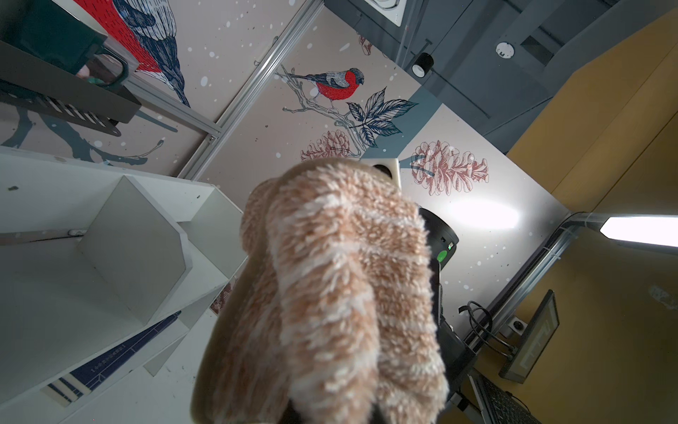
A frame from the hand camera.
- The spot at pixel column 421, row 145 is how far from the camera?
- 762 mm
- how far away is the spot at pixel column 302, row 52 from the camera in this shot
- 793 mm
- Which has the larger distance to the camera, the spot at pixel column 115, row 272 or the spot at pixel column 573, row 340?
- the spot at pixel column 573, row 340
